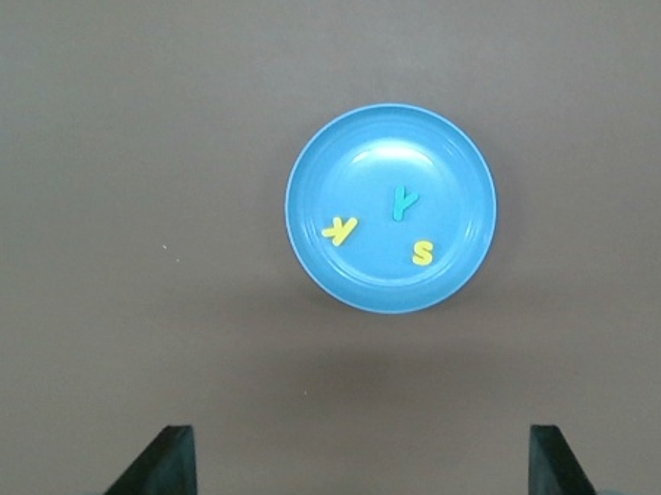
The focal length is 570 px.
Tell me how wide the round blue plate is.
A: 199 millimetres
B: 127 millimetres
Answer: A
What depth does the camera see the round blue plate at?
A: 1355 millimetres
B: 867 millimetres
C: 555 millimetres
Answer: C
